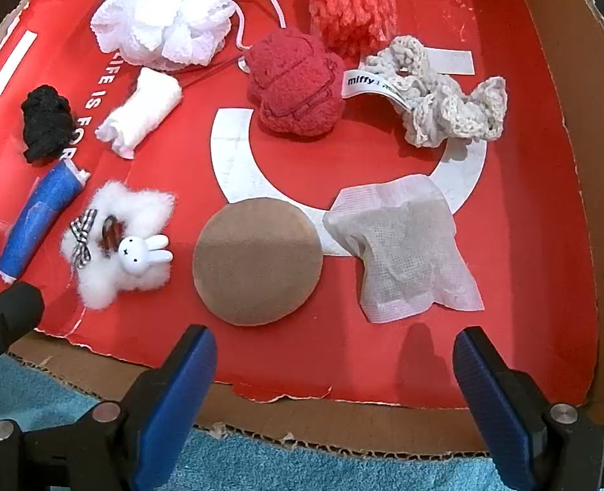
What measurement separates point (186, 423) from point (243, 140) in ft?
0.460

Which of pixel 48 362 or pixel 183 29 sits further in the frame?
pixel 183 29

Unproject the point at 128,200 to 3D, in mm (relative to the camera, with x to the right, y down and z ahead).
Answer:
(-82, -20, 173)

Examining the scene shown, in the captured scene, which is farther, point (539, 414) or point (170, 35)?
point (170, 35)

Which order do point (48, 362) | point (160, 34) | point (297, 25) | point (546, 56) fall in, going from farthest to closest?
1. point (297, 25)
2. point (160, 34)
3. point (546, 56)
4. point (48, 362)

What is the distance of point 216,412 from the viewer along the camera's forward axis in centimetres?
11.5

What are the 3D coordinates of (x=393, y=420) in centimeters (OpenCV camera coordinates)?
(2.9, 5.7, 11.7)

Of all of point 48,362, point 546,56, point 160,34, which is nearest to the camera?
point 48,362

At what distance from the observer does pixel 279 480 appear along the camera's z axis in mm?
136

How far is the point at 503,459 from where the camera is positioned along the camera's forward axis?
0.070m

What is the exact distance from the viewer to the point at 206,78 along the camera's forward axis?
0.214 meters

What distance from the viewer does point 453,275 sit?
0.450 ft

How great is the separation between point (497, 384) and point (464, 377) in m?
0.022

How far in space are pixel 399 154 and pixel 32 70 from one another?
26.5cm

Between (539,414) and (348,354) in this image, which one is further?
(348,354)

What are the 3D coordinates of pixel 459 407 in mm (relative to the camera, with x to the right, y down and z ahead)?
(57, 61, 130)

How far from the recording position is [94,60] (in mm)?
248

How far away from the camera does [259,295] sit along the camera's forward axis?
0.152 metres

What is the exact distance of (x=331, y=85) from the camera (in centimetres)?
16.3

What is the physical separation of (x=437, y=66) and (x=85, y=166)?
0.686ft

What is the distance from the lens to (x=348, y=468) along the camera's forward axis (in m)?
0.134

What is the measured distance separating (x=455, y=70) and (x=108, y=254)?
199 mm

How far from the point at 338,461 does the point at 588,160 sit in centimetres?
14.8
